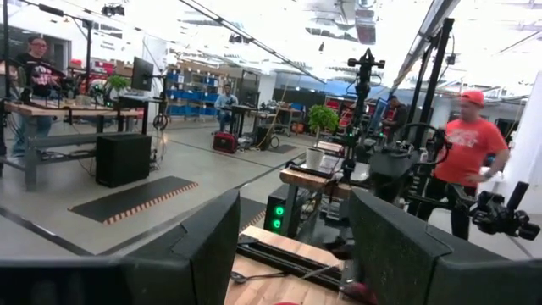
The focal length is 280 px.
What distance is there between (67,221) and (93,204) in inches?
15.58

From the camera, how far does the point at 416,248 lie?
0.214 ft

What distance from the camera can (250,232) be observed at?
916 mm

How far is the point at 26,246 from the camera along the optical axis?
6.536 ft

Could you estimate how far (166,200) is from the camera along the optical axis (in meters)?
3.140

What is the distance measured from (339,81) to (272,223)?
4.104m

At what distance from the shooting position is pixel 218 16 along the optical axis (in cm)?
542.3

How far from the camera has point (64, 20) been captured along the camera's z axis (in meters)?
4.304

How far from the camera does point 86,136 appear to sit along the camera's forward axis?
3458 millimetres

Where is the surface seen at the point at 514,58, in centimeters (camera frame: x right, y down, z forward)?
(408.1, -162.1, 458.0)

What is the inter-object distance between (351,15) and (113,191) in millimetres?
4449

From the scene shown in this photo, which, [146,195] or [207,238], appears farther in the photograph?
[146,195]

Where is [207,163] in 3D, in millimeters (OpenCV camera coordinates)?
(-1168, 145, 4883)

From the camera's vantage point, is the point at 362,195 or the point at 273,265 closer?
the point at 362,195

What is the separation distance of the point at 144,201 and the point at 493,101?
588.6 centimetres

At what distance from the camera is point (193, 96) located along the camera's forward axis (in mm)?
5855
